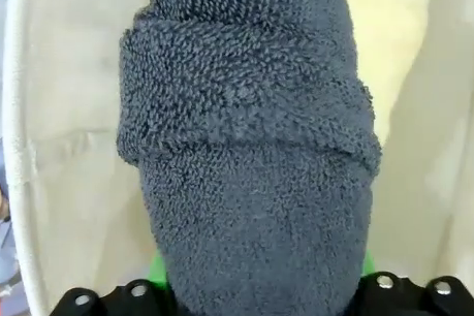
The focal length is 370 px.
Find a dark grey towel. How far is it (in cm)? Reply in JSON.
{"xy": [247, 132], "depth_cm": 8.1}
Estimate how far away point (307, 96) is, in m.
0.084
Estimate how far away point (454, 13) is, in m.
0.206
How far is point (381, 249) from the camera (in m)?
0.239
